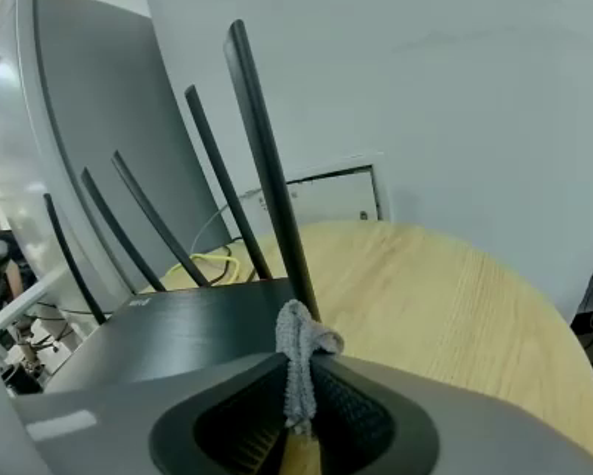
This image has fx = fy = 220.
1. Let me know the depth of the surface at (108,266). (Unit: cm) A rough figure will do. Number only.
37
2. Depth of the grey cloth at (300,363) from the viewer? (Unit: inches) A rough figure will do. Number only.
4
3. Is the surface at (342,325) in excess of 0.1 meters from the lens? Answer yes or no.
yes
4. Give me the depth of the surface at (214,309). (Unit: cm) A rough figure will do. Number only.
18
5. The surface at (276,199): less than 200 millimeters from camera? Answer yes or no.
yes
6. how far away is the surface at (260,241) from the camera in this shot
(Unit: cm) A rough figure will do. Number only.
42
